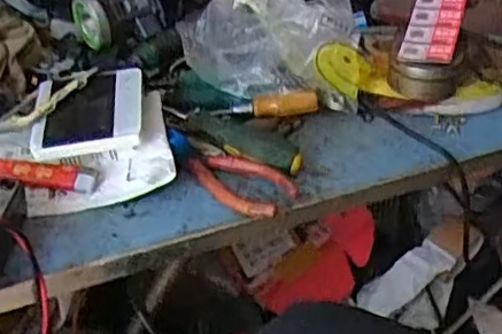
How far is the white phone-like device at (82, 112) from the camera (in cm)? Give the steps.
Edge pixels: (32, 124), (142, 108)
Actual size ≈ 9.1 cm
Apparent size = √((142 − 32)² + (124 − 108)²) = 111 px
Focal length ≈ 680 px
Distance from the camera = focal length × actual size ÷ apparent size = 680 × 9.1 ÷ 111 = 55.7 cm
